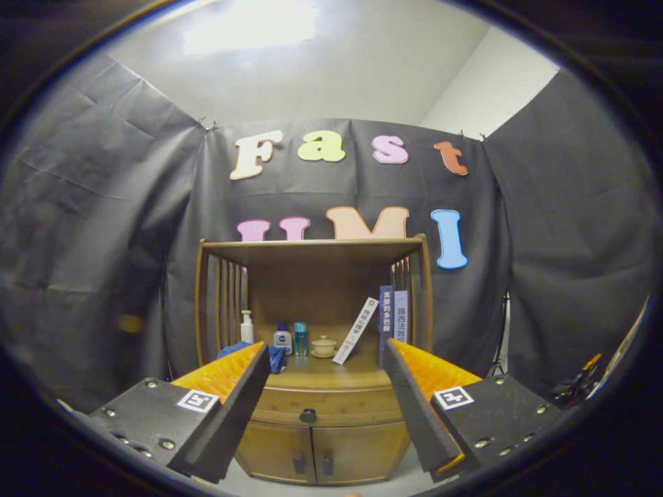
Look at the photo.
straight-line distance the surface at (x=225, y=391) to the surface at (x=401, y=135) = 144.4 cm
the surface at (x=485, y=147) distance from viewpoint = 117.1 cm
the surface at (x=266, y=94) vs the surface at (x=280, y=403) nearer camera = the surface at (x=280, y=403)
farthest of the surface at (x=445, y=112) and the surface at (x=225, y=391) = the surface at (x=445, y=112)
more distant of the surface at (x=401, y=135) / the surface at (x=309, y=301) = the surface at (x=401, y=135)
